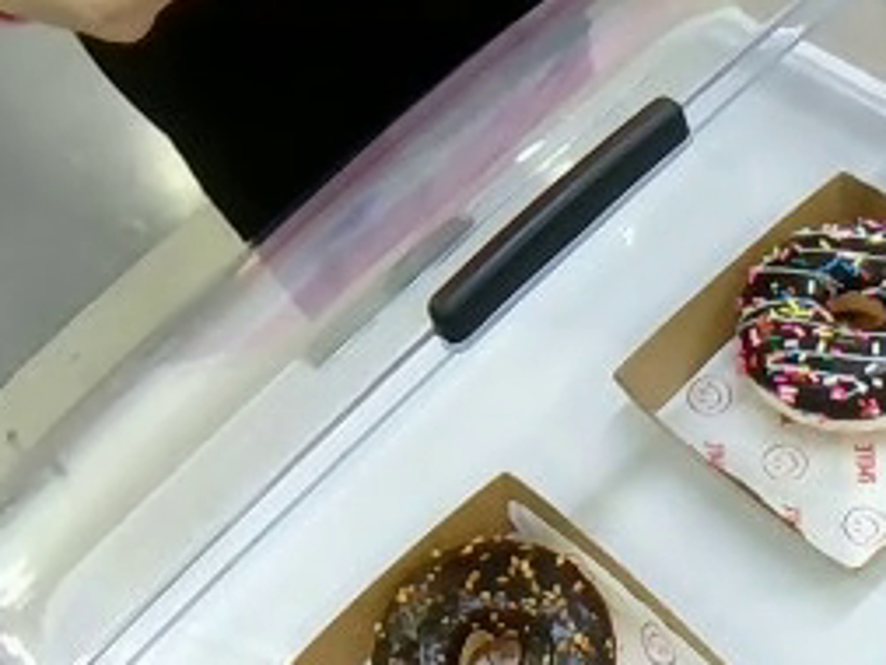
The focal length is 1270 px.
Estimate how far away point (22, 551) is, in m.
0.330
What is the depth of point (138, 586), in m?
0.319
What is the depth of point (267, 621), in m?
0.501
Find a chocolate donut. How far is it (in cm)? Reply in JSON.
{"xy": [495, 593], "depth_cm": 46.7}
